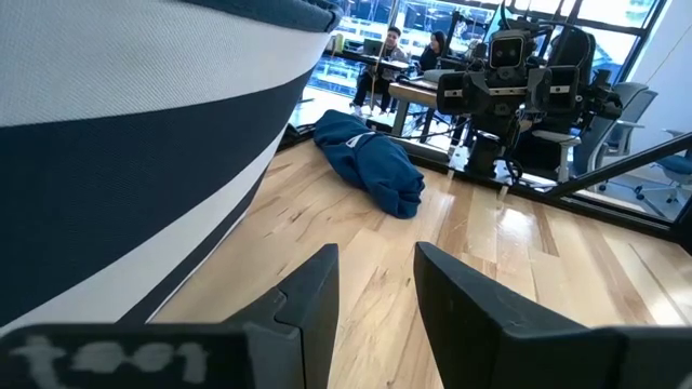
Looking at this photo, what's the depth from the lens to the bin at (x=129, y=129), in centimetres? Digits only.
9.0
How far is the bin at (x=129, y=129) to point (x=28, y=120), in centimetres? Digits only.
2.5
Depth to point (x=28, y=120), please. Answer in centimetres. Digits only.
6.6
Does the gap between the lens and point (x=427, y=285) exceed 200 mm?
no
